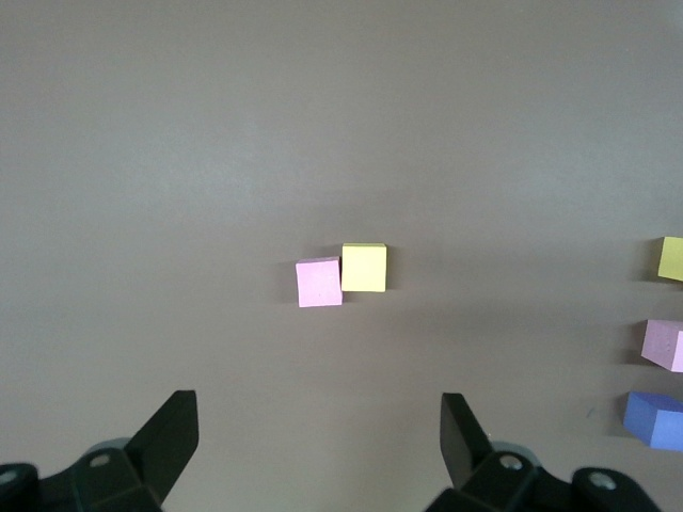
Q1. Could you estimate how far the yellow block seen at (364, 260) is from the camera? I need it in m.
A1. 0.568 m.

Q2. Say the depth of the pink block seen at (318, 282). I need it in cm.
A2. 57.3 cm.

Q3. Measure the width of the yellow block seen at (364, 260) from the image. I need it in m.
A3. 0.060 m.

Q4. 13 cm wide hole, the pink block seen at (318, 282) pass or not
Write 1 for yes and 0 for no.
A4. 1

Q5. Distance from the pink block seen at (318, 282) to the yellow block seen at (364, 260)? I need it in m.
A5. 0.070 m.

